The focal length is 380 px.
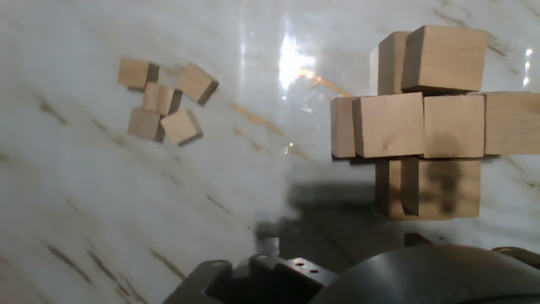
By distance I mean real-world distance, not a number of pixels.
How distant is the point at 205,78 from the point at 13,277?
0.34 meters

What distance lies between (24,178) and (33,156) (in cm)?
2.8

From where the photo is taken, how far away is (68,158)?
43.7 centimetres

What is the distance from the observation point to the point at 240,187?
1.416 feet

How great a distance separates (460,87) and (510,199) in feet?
0.62

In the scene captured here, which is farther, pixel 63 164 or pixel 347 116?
pixel 63 164

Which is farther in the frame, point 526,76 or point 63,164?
point 63,164

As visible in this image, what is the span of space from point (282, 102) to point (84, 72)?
0.729ft

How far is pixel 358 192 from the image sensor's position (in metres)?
0.43

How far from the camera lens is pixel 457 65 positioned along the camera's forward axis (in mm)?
303

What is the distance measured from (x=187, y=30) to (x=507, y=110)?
319mm

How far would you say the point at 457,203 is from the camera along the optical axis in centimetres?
31.7

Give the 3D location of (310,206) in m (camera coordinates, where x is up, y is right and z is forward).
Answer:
(-0.060, 0.039, 0.430)

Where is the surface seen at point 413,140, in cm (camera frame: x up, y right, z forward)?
(1.1, 11.2, 31.0)

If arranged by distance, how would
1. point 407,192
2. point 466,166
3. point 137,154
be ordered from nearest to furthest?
point 466,166 < point 407,192 < point 137,154

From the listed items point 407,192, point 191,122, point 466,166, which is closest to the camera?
point 466,166

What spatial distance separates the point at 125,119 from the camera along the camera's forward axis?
0.43 metres

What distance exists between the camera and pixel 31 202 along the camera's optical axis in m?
0.44

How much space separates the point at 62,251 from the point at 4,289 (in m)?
0.09

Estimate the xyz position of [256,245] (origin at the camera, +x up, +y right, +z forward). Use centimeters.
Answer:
(-10.5, -2.1, 43.7)

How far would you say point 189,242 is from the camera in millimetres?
441

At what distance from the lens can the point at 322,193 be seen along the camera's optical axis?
1.405 feet
